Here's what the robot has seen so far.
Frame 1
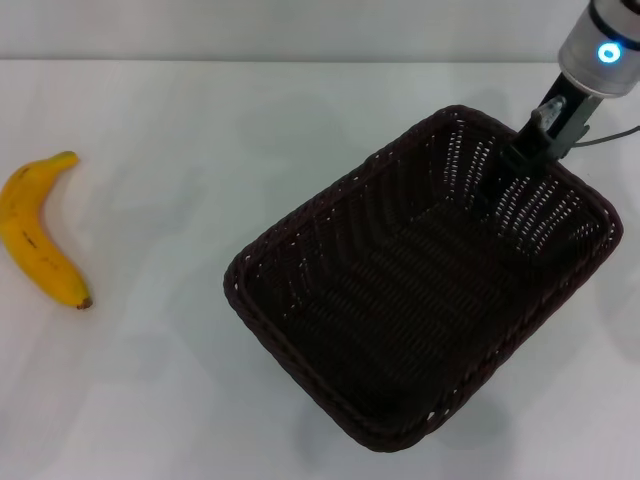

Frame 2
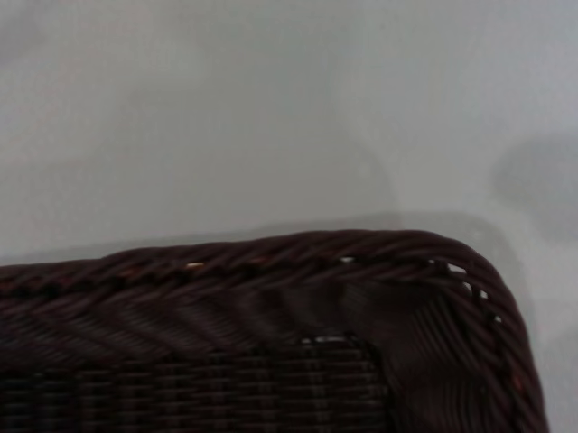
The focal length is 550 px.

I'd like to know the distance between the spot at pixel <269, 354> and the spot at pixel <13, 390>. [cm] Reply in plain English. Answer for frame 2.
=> A straight line from the spot at pixel <269, 354> to the spot at pixel <13, 390> would be 12.3 cm long.
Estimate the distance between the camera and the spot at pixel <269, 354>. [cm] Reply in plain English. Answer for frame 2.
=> The spot at pixel <269, 354> lies at roughly 26.7 cm from the camera.
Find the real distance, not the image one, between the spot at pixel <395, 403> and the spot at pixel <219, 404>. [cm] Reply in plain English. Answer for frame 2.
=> Going straight from the spot at pixel <395, 403> to the spot at pixel <219, 404> covers 8.3 cm.
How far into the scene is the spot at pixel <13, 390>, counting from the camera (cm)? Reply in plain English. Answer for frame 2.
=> Measured from the camera, the spot at pixel <13, 390> is 26.4 cm away.
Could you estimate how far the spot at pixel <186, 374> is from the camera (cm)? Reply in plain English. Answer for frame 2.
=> The spot at pixel <186, 374> sits 26.4 cm from the camera.
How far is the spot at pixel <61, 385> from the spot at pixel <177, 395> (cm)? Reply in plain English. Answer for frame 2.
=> Going straight from the spot at pixel <61, 385> to the spot at pixel <177, 395> covers 5.6 cm.
